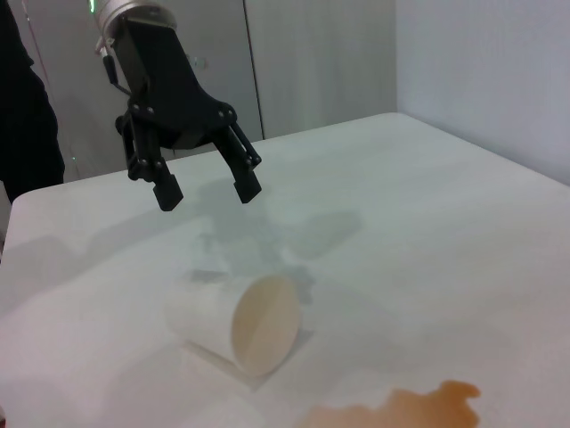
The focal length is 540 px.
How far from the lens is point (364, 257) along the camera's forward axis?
1.706ft

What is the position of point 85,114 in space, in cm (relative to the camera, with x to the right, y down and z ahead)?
(-73.4, -36.0, 193.9)

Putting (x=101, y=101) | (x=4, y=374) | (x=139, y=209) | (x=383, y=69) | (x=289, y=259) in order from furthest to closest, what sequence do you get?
(x=101, y=101) → (x=383, y=69) → (x=139, y=209) → (x=289, y=259) → (x=4, y=374)

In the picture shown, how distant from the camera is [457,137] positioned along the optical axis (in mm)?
782

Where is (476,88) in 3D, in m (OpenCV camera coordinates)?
(0.244, -0.167, 0.717)

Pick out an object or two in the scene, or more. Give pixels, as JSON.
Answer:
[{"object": "clear plastic cup", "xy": [239, 325]}]

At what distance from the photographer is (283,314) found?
0.389 m

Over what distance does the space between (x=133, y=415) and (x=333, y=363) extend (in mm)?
143

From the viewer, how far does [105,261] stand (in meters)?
0.549

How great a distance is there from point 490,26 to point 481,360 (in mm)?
445

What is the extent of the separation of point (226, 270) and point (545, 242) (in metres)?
0.306

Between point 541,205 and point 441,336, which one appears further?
point 541,205

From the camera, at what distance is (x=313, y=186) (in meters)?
0.671

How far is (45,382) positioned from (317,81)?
1229 mm

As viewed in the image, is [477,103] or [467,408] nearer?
[467,408]

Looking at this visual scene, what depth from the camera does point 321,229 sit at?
0.575 metres

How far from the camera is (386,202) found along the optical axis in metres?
0.619

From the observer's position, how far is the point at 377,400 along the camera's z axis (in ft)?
1.182
